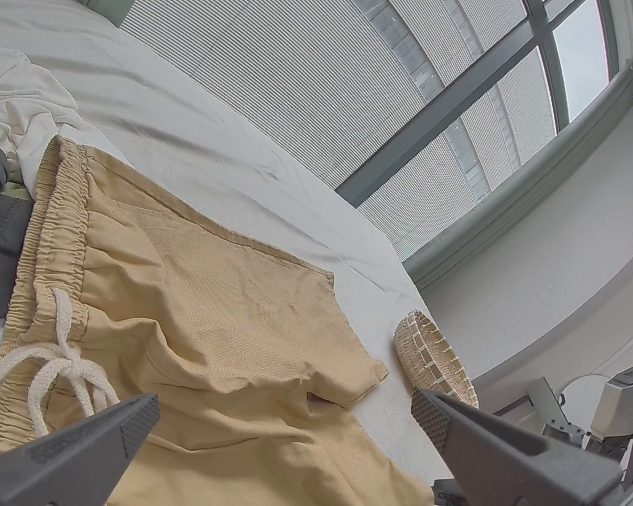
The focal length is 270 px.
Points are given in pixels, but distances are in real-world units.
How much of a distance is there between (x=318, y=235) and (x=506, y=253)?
5.879 feet

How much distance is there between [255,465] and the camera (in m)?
0.180

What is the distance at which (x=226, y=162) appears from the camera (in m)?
0.527

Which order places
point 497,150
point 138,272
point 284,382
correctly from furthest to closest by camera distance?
point 497,150 → point 284,382 → point 138,272

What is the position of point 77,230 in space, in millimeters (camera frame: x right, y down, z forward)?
(-149, -15, 132)

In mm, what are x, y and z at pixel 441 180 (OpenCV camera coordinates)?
(759, -433, 1564)

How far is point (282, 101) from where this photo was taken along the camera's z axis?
1118 millimetres

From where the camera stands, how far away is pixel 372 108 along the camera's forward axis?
4.179 feet

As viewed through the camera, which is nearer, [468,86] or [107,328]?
[107,328]

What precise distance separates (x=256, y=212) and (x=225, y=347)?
338mm

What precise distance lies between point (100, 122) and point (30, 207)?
0.230m

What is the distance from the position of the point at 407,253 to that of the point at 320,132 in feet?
3.517

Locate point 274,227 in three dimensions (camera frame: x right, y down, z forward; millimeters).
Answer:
(-78, -48, 500)

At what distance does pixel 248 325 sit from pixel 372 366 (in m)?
0.215

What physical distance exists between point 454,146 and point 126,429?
173.7cm

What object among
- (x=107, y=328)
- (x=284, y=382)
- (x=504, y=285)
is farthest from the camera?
(x=504, y=285)

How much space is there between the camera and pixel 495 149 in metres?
1.514

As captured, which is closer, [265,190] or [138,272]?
[138,272]

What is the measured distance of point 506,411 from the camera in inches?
69.51

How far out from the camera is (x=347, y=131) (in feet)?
4.340

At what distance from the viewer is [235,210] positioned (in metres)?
0.432

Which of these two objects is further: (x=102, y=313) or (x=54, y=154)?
(x=54, y=154)

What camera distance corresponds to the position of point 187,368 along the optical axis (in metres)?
0.137
